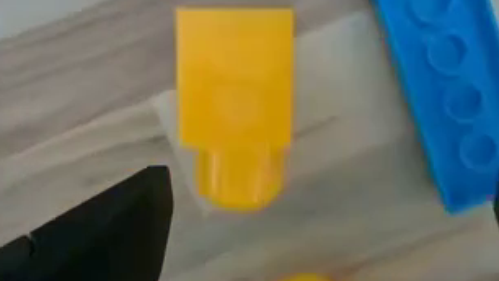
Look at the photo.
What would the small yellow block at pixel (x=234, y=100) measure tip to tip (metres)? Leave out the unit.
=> 0.057
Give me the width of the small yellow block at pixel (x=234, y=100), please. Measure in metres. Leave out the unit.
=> 0.031
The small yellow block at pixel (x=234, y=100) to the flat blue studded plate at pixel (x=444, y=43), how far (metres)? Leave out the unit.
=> 0.068
